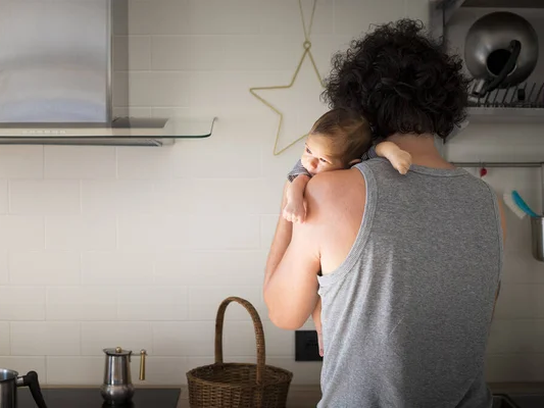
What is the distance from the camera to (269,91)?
260 cm

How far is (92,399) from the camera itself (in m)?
2.45

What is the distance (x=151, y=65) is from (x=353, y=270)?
1.51m

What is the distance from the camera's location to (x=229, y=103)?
8.53ft

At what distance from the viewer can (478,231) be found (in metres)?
1.37

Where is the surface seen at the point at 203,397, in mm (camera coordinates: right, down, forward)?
(-197, 557, 2218)

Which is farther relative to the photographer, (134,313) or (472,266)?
(134,313)

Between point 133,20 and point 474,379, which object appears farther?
point 133,20

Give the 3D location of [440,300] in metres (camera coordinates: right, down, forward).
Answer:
(0.29, 0.17, 1.33)

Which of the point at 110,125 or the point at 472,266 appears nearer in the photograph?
the point at 472,266

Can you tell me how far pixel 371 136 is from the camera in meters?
1.47

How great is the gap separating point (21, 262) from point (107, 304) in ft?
1.07

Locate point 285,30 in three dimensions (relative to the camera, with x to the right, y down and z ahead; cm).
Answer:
(4, -59, 260)

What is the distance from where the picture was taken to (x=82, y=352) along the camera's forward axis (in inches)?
103

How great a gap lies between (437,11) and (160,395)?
1557 millimetres

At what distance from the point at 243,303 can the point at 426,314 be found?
40.8 inches

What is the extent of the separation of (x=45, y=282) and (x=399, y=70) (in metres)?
1.65

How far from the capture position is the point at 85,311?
2.62m

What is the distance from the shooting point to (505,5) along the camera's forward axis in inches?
102

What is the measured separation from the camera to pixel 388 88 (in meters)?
1.42

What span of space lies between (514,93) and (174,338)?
4.51 feet
